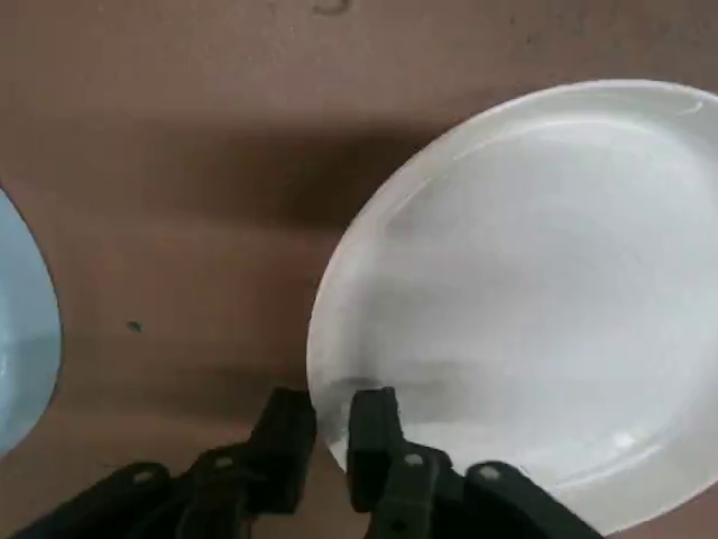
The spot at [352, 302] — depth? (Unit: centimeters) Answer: The camera is 15 centimeters from the spot at [352, 302].
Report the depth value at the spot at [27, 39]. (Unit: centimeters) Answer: Roughly 13 centimeters from the viewpoint.
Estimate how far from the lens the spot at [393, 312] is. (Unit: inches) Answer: About 6 inches from the camera.
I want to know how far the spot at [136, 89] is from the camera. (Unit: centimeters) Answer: 14 centimeters, roughly.
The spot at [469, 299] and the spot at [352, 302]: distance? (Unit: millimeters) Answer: Best guess: 43 millimeters.
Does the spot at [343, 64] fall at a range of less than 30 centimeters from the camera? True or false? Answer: true
